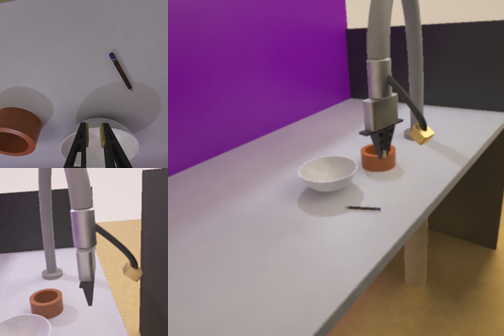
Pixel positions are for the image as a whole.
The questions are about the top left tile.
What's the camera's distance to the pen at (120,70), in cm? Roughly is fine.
20
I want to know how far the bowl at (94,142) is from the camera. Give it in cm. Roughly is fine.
32
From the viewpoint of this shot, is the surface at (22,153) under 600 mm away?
Yes
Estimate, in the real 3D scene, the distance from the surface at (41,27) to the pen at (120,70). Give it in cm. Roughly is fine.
13
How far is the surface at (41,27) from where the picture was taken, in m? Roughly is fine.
0.17
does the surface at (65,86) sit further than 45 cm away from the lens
No
